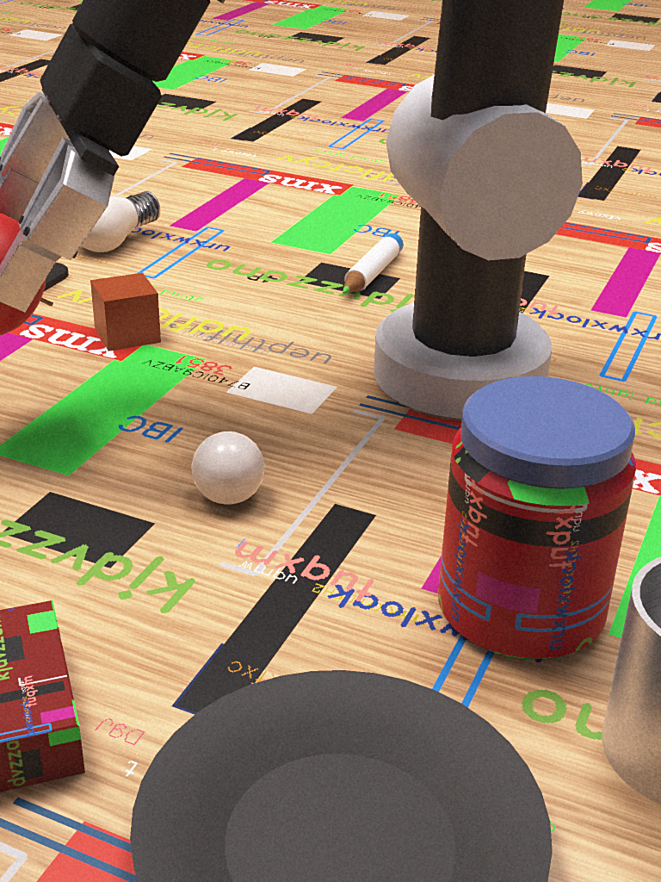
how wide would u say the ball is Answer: 3.8 cm.
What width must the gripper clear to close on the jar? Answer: 7.9 cm.
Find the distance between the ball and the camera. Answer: 61.4 cm.
